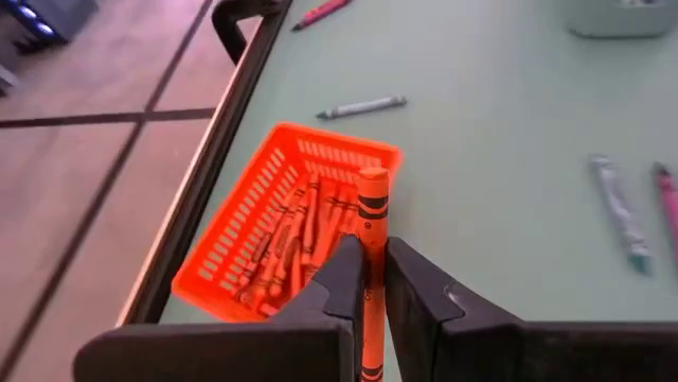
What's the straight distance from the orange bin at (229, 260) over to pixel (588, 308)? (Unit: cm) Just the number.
25.5
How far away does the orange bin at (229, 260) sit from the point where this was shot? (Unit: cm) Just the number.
27.1
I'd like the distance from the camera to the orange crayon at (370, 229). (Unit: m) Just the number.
0.096
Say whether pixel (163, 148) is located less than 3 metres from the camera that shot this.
Yes.
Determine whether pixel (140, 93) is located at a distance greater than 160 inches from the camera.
No.
